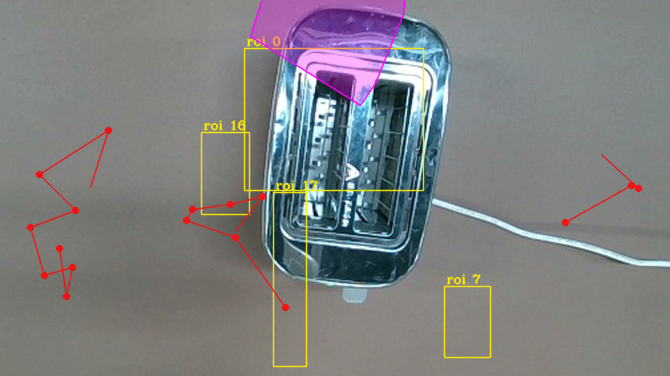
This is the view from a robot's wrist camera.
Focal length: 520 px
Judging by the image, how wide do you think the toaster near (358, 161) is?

about 156mm

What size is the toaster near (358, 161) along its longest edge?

about 247mm

